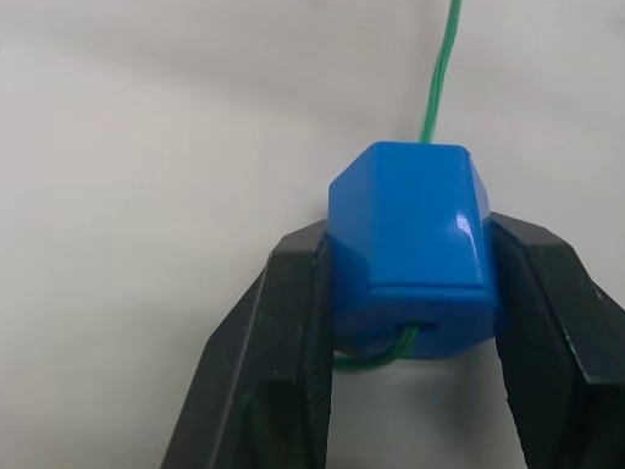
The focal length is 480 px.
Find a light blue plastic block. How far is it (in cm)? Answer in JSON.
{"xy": [408, 207], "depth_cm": 8.3}
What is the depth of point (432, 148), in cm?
9.2
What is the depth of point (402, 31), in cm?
13.6
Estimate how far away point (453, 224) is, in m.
0.081
